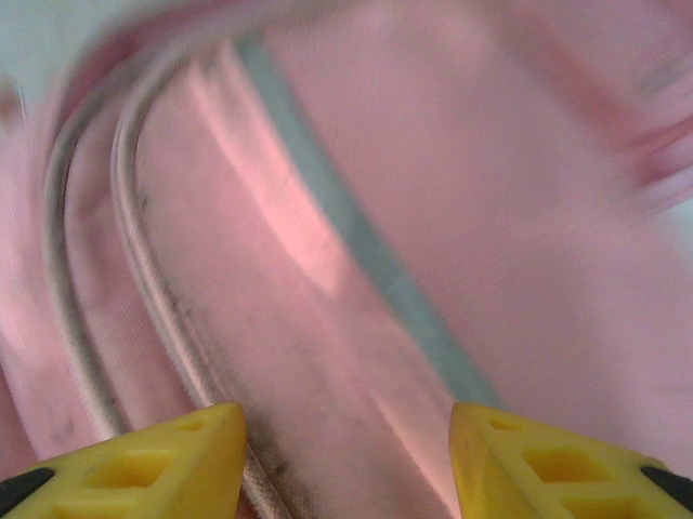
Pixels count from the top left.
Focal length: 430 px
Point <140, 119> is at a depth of 125 millimetres.
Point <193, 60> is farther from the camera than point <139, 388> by 27 millimetres.
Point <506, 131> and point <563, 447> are 103 millimetres apart.
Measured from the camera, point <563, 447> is 71 millimetres away.
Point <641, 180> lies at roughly 148 millimetres from the camera.
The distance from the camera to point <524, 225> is 130 millimetres.
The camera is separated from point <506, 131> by 140 millimetres.
